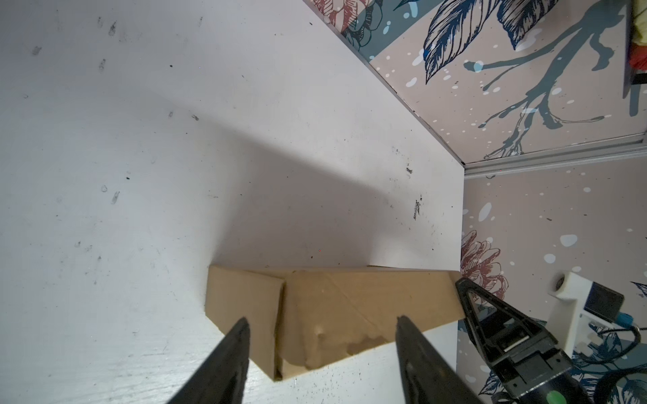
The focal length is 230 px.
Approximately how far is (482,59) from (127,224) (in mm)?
647

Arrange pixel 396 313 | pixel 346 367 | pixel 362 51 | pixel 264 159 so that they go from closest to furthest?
pixel 396 313
pixel 264 159
pixel 346 367
pixel 362 51

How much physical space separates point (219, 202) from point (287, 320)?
0.183m

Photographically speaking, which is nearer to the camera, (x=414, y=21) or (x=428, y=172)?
(x=414, y=21)

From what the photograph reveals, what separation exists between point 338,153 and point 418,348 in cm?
35.1

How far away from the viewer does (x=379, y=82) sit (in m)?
0.500

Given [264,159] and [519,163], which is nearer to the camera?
[264,159]

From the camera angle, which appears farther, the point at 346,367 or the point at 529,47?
the point at 529,47

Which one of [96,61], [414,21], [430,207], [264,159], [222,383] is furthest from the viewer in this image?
[430,207]

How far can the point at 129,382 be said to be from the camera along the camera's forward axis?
21.1 centimetres

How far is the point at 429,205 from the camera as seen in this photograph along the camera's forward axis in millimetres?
606

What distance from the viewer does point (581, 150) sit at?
617 mm

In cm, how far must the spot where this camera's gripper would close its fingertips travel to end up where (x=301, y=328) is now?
4.5

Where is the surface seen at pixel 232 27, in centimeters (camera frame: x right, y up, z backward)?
(-11.7, 20.9, -29.7)

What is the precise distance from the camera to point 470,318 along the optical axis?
0.257m

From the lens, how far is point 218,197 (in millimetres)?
272

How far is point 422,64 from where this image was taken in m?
0.501

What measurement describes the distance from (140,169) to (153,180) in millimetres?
14

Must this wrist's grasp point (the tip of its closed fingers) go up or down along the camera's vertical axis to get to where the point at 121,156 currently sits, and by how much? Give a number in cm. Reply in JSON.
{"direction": "up", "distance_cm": 8.8}

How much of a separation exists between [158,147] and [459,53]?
0.557 metres

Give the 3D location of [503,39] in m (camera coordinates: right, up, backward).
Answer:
(0.340, 0.278, -0.426)

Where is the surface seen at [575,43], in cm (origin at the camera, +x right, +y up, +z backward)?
(45.4, 25.8, -40.6)

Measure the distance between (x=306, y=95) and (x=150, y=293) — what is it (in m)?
0.318

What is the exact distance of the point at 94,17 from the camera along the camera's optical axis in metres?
0.213

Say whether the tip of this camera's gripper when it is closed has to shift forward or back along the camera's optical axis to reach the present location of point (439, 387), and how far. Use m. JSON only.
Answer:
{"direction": "back", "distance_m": 0.033}

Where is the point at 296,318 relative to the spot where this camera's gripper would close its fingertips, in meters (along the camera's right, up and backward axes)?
(-0.015, -0.017, -0.039)

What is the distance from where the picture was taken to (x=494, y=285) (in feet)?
2.263
